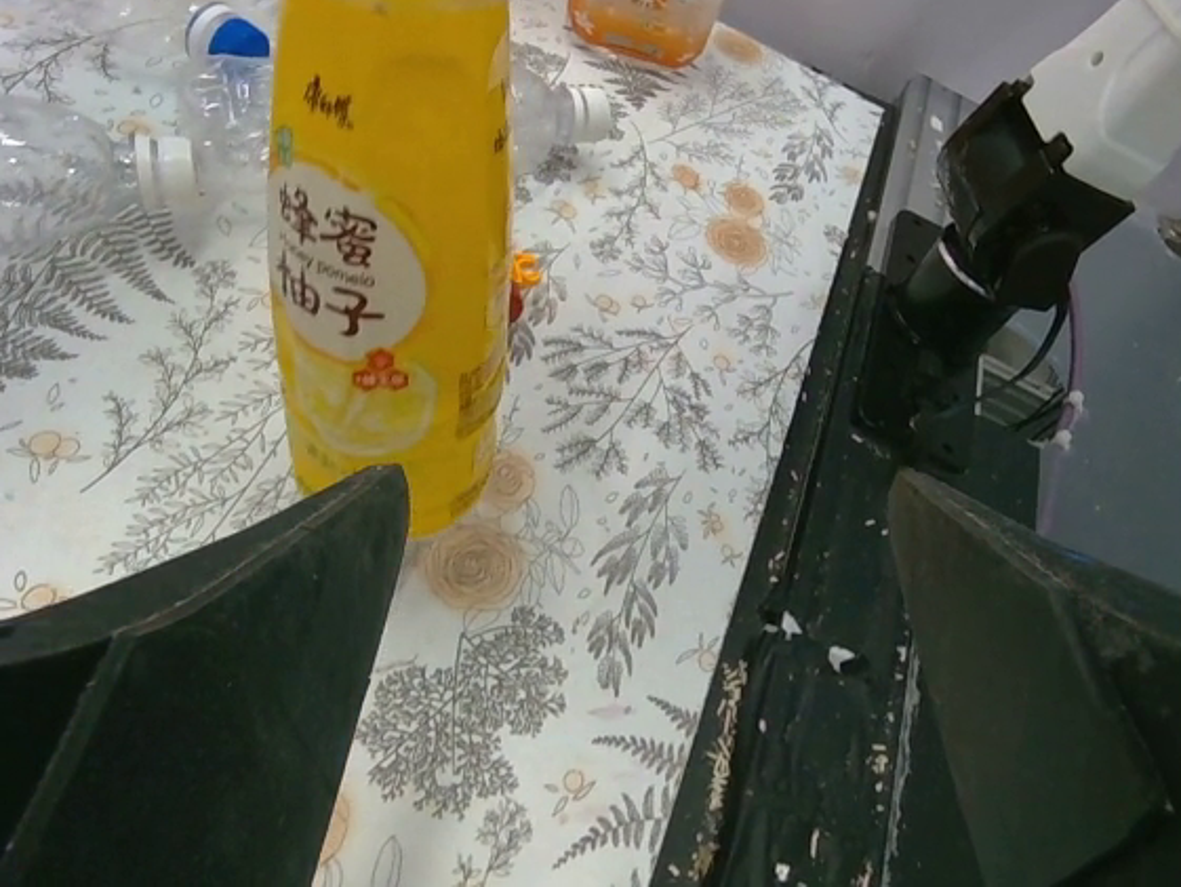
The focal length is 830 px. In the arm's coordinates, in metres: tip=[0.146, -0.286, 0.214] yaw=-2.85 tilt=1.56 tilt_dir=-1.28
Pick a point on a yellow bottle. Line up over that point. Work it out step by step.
Yellow bottle: pixel (390, 138)
Where the gripper would land: (479, 763)
Gap right in the image: about -0.062 m
Gap up in the image: about 0.077 m
Image right, in the arm's axes = (cos(yaw), sin(yaw)) = (cos(-2.85), sin(-2.85)) = (-0.958, -0.287)
Image up, in the arm's axes = (-sin(yaw), cos(yaw)) = (0.287, -0.958)
Move = gap right * image right + gap up * image up = -0.062 * (-0.958, -0.287) + 0.077 * (0.287, -0.958) = (0.081, -0.056) m
New position = tip + move = (0.146, -0.286) + (0.081, -0.056) = (0.227, -0.342) m
Distance to move = sqrt(0.081^2 + (-0.056)^2) = 0.098 m
Lined up to begin with (within 0.02 m)? 0.098 >= 0.02, so no
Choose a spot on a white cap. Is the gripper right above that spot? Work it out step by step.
White cap: pixel (592, 102)
Where the gripper would land: (479, 763)
Gap right in the image: about 0.005 m
Gap up in the image: about 0.330 m
Image right, in the arm's axes = (cos(yaw), sin(yaw)) = (cos(-2.85), sin(-2.85)) = (-0.958, -0.287)
Image up, in the arm's axes = (-sin(yaw), cos(yaw)) = (0.287, -0.958)
Move = gap right * image right + gap up * image up = 0.005 * (-0.958, -0.287) + 0.330 * (0.287, -0.958) = (0.090, -0.318) m
New position = tip + move = (0.146, -0.286) + (0.090, -0.318) = (0.236, -0.604) m
Distance to move = sqrt(0.090^2 + (-0.318)^2) = 0.330 m
Lined up (within 0.02 m)? 0.330 >= 0.02, so no
